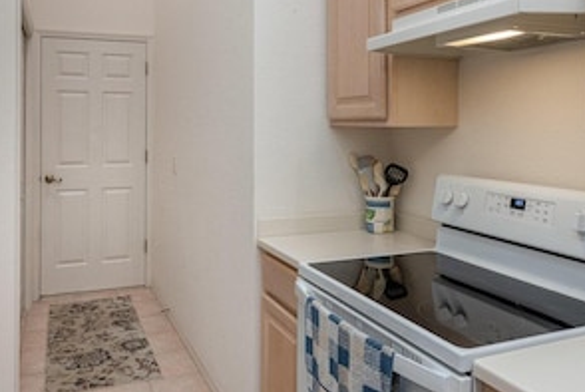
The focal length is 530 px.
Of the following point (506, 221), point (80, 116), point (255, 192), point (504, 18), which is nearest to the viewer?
point (504, 18)

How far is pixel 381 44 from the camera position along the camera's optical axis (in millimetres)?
1728

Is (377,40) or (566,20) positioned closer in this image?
(566,20)

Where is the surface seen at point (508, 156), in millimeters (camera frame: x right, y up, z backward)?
(757, 155, -1897)

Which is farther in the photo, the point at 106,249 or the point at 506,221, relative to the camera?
the point at 106,249

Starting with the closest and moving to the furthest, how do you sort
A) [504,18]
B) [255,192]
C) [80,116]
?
1. [504,18]
2. [255,192]
3. [80,116]

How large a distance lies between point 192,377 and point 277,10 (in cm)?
203

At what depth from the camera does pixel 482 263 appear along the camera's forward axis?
1.86m

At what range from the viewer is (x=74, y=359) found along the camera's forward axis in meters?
3.26

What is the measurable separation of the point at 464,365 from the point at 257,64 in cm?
144

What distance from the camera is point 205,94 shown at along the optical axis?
9.35 feet

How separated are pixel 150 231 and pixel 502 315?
3545mm

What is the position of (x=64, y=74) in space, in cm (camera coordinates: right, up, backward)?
(-185, 100, -413)

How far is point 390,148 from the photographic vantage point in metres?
2.51

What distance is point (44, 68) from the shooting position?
13.3ft

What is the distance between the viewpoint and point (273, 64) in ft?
7.26

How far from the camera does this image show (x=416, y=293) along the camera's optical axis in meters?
1.60

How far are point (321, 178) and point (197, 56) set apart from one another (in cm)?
117

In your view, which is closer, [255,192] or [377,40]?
[377,40]

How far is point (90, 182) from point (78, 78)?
2.81ft

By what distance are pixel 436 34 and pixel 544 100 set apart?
1.50 ft

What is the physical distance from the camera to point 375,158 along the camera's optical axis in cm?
245

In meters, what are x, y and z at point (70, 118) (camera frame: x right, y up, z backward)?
(-1.81, 0.65, -4.20)
